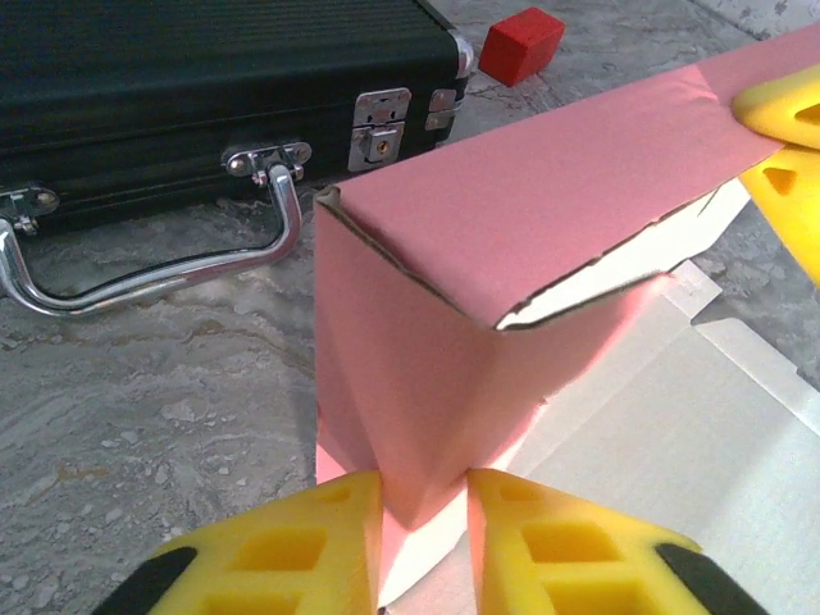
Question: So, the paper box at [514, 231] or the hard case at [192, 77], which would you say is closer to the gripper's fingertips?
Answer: paper box

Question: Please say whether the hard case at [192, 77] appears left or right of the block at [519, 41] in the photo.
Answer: left

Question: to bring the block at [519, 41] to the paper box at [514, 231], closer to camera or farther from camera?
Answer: closer

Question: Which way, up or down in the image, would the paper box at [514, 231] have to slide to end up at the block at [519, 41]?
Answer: up

